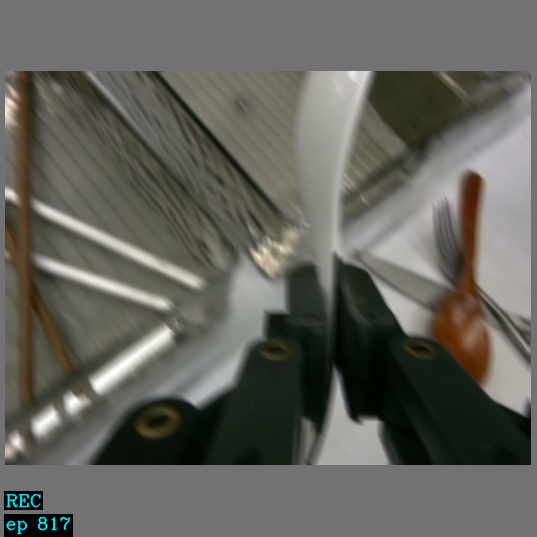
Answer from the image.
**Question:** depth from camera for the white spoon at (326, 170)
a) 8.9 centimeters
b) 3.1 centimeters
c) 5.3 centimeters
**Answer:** a)

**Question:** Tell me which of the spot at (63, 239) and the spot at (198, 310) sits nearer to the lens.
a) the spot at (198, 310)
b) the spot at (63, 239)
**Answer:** a)

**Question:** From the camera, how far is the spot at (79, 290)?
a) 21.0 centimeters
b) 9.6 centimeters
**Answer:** a)

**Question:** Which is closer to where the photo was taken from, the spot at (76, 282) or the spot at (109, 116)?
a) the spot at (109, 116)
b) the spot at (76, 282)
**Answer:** b)

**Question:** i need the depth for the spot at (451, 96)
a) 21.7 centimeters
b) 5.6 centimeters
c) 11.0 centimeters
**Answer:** a)

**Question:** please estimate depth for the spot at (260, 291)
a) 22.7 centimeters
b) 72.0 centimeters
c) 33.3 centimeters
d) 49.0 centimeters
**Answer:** a)

